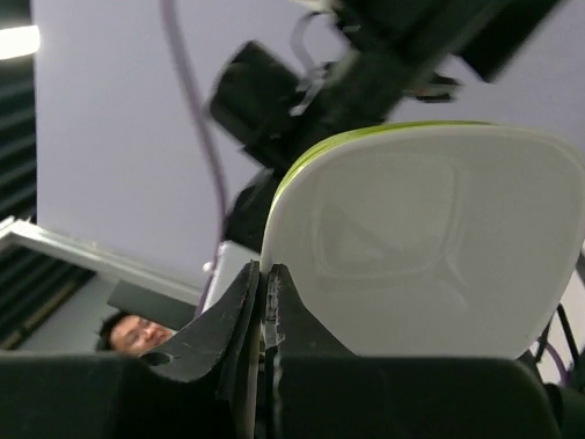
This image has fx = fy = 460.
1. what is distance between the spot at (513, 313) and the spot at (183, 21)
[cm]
Around 61.6 centimetres.
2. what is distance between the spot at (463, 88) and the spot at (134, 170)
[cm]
Around 53.5 centimetres.
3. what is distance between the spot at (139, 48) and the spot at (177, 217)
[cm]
Around 28.4 centimetres.
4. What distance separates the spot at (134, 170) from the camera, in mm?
Around 777 millimetres.
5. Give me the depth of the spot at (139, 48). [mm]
Around 676 millimetres.
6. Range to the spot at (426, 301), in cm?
Around 17.8 centimetres.
